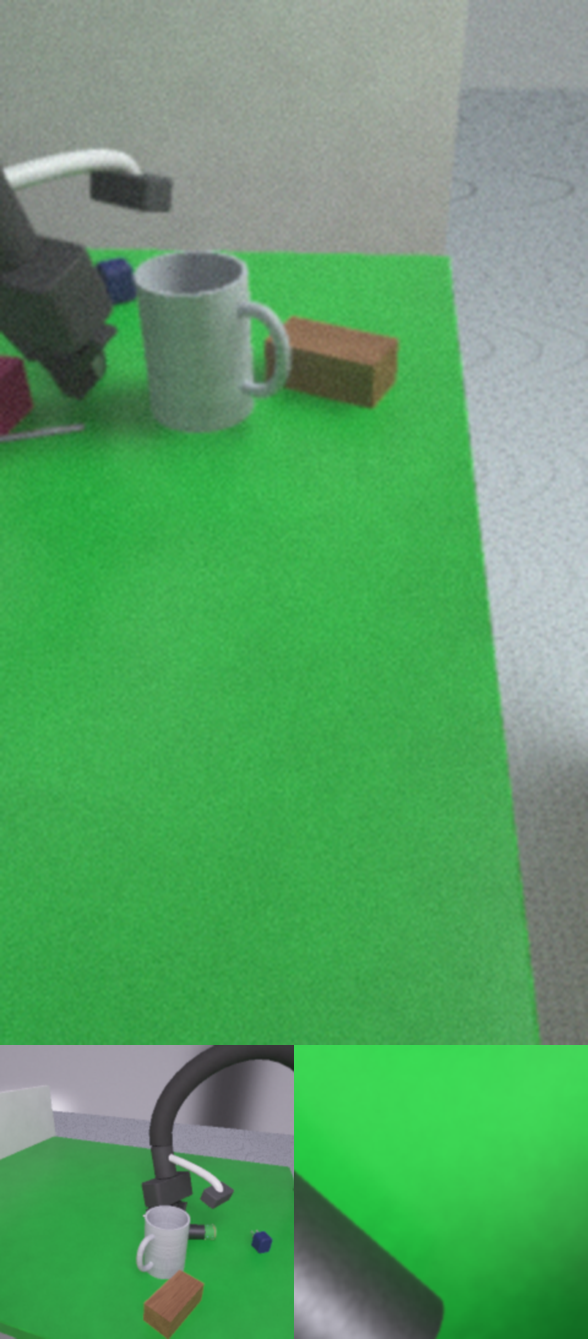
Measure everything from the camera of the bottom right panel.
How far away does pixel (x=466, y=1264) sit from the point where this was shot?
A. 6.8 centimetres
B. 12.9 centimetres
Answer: B. 12.9 centimetres
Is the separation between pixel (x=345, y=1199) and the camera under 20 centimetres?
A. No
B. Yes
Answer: B. Yes
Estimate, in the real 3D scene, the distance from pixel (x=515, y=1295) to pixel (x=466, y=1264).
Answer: 1.0 centimetres
